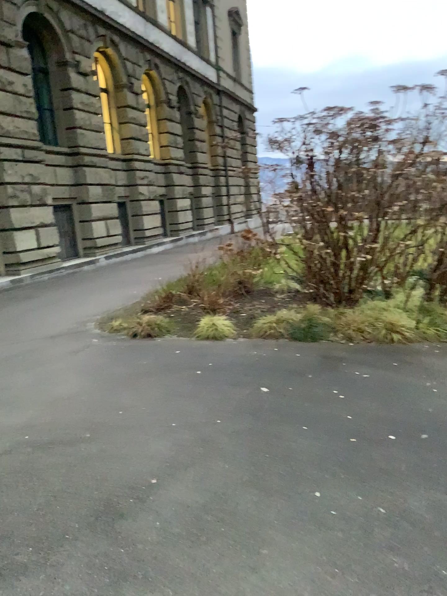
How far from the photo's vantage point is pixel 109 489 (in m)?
2.76

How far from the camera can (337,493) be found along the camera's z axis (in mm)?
2607

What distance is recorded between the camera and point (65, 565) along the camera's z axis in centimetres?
220

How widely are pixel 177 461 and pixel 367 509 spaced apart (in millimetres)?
1138

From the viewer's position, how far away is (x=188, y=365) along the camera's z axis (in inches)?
185

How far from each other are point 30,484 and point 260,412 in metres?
1.60

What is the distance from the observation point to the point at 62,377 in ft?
15.2

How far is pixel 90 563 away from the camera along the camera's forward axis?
7.22 ft

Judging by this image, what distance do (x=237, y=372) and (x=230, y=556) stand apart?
2299 mm

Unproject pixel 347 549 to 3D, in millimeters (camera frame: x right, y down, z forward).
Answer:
(552, 1144, 2197)

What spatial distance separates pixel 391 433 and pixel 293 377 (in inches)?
45.8

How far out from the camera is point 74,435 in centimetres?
343

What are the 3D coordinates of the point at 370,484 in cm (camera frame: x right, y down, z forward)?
(80, 104, 268)

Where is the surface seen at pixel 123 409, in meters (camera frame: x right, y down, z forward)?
(-0.76, 0.91, 3.81)

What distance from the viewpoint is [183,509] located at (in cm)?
253

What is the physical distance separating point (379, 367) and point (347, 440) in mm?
1353

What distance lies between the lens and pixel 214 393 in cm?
401
